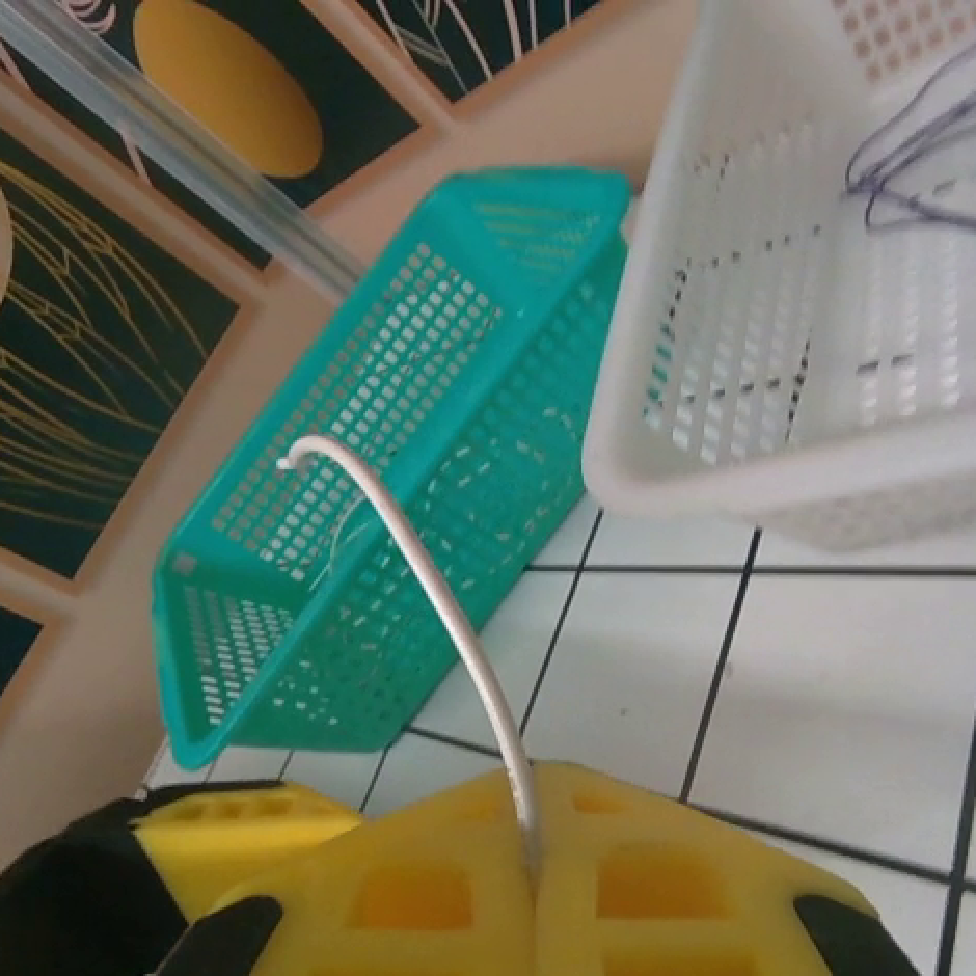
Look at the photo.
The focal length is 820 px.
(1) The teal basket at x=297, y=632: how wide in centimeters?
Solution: 33.5
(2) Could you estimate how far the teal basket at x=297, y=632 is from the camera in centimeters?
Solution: 36.8
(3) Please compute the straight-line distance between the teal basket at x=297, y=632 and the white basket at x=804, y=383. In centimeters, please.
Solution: 25.0
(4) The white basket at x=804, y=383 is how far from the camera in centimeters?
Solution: 35.7
